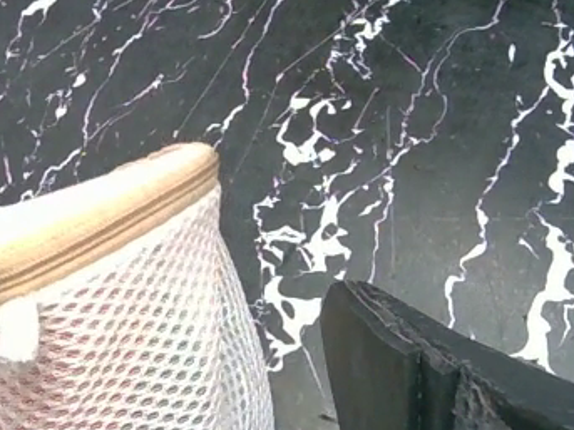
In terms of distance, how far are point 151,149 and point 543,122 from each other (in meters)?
0.191

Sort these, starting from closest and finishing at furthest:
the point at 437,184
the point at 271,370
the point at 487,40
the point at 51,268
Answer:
the point at 51,268, the point at 271,370, the point at 437,184, the point at 487,40

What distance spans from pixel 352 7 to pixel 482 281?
0.543ft

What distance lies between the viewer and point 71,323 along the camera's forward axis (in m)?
0.182

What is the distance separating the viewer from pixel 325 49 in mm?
398

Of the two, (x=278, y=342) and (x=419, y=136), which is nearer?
(x=278, y=342)

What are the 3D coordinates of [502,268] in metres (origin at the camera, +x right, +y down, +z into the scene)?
(0.093, 0.024, 0.343)

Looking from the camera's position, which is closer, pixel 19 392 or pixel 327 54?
pixel 19 392

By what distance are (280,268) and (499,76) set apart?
0.148 m

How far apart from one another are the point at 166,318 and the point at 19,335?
0.046 m

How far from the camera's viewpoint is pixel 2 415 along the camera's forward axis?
185 millimetres

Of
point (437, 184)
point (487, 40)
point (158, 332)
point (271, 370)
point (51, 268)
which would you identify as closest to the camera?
point (51, 268)

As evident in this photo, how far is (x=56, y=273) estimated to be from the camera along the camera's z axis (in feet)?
0.577

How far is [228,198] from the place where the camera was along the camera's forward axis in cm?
36.4

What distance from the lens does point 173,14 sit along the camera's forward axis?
16.35 inches

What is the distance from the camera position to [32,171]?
0.377m

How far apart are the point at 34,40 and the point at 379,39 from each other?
198 mm

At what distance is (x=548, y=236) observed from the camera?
34.9 centimetres

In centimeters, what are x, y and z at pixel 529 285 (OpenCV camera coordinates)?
(10.3, 3.1, 34.0)

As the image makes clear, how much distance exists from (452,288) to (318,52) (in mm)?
144

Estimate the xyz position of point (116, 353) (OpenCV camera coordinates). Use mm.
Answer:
(-47, 38, 195)

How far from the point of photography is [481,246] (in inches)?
13.71

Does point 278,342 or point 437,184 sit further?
point 437,184
